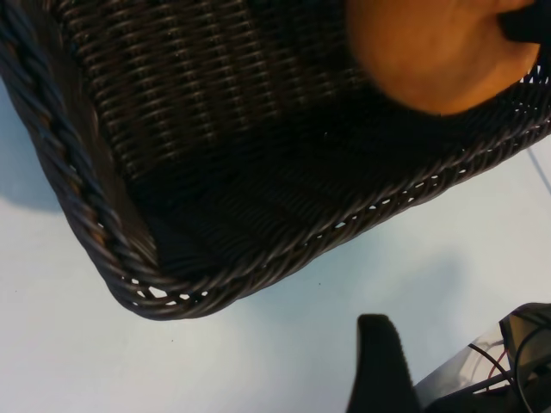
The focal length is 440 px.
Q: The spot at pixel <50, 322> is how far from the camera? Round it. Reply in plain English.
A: 0.19 metres from the camera.
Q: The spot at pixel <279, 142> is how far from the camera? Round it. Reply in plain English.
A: 0.22 metres from the camera.
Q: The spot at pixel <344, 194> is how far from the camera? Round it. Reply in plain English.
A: 0.18 metres from the camera.
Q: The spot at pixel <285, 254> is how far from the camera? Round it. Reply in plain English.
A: 0.16 metres from the camera.
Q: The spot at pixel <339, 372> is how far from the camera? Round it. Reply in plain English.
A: 0.28 metres from the camera.
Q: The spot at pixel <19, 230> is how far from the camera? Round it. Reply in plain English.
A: 0.18 metres from the camera.
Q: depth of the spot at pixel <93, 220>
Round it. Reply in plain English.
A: Approximately 0.14 metres.
